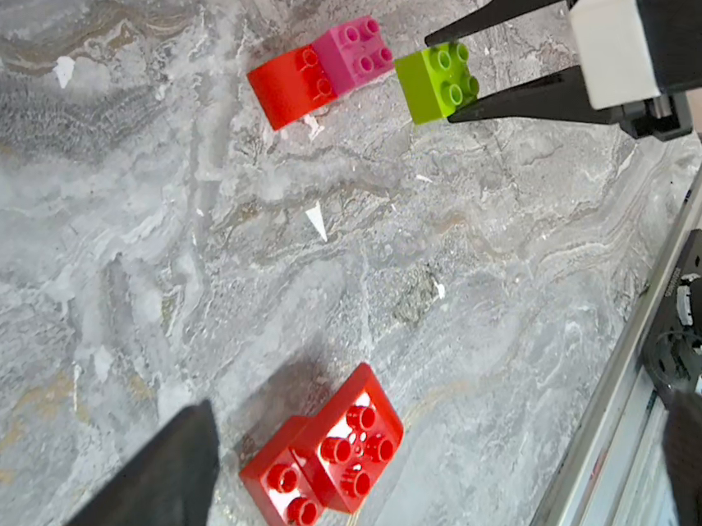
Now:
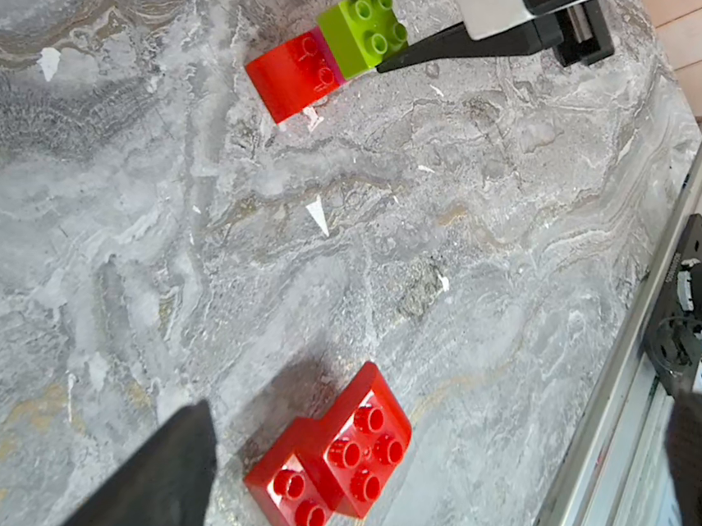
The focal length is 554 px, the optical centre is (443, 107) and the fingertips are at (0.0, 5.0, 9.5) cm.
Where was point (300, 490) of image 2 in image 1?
[293, 485]
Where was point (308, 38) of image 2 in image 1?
[309, 51]
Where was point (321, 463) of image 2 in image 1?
[314, 459]
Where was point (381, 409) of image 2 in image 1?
[373, 408]
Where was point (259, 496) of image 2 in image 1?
[254, 489]
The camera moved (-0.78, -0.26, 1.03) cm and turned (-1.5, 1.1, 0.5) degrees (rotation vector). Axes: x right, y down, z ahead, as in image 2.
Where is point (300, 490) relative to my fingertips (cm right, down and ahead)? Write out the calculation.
Same point in image 1: (293, 485)
Lens distortion: small
Without the rotation = (293, 485) rotated by (1.5, -1.1, -0.5) degrees = (287, 467)
Shift in y = 467 - 490 = -23 px
Pixels from centre = 467 - 107 = 360 px
Depth = (focal length * move down - pixels from centre * move ahead) / shift = (554 * (-0.26) - 360 * 1.03) / (-23) = (-144.04 - 370.8) / (-23) = -514.84 / (-23) = 22.4 cm
Right of the camera: about -5.8 cm
Down from the camera: about 14.5 cm
From the fingertips = (right, down, depth) - fingertips = (-5.8, 14.5, 22.4) - (0.0, 5.0, 9.5) = (-5.8, 9.5, 12.9) cm
Is that point where the fingertips would close? no
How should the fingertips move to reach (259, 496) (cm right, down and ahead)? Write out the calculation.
Same point in image 1: (254, 489)
Lens distortion: small
Without the rotation = (254, 489) rotated by (1.5, -1.1, -0.5) degrees = (249, 472)
Shift in y = 472 - 496 = -24 px
Pixels from centre = 472 - 107 = 365 px
Depth = (focal length * move down - pixels from centre * move ahead) / shift = (554 * (-0.26) - 365 * 1.03) / (-24) = (-144.04 - 375.95) / (-24) = -519.99 / (-24) = 21.7 cm
Right of the camera: about -7.2 cm
Down from the camera: about 14.2 cm
From the fingertips = (right, down, depth) - fingertips = (-7.2, 14.2, 21.7) - (0.0, 5.0, 9.5) = (-7.2, 9.2, 12.2) cm
Is that point where the fingertips would close? no
